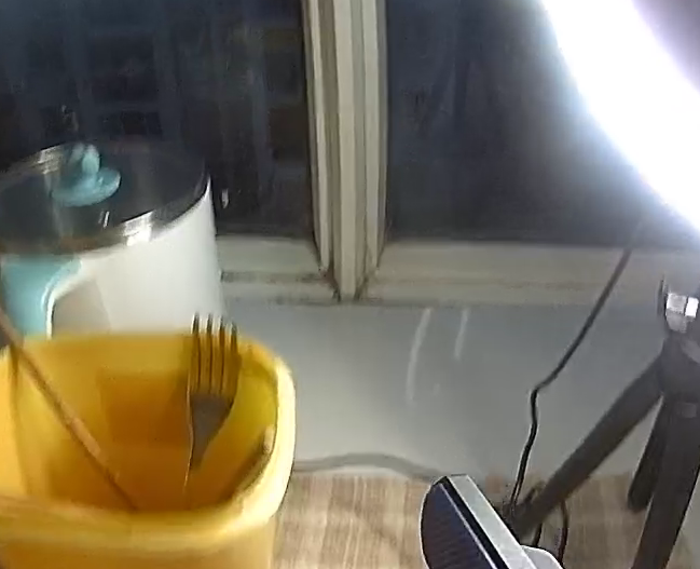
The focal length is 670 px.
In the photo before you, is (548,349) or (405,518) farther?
(548,349)

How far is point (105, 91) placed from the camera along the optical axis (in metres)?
0.543

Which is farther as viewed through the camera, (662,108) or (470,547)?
(662,108)

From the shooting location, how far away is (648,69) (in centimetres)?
23.2

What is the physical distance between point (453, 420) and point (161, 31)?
0.387 m

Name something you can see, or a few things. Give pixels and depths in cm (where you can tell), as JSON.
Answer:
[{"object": "metal fork", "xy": [213, 397], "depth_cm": 30.6}, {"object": "wooden chopstick", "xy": [51, 397], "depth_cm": 28.8}, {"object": "glass lid", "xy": [117, 246]}]

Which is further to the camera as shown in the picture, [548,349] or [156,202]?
[548,349]

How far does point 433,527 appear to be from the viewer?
0.372 ft

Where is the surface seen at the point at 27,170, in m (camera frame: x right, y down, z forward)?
(-0.237, -0.088, 0.447)

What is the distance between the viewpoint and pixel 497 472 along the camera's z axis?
16.49 inches

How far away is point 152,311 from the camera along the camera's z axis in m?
0.404

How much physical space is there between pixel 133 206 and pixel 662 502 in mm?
339

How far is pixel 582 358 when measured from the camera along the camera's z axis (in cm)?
52.0

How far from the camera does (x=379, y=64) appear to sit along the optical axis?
1.624 ft

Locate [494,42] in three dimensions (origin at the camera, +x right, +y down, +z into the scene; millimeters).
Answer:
(125, -194, 511)

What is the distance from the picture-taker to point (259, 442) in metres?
0.287

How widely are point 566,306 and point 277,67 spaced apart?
325 millimetres

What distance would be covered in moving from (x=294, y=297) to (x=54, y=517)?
385 millimetres
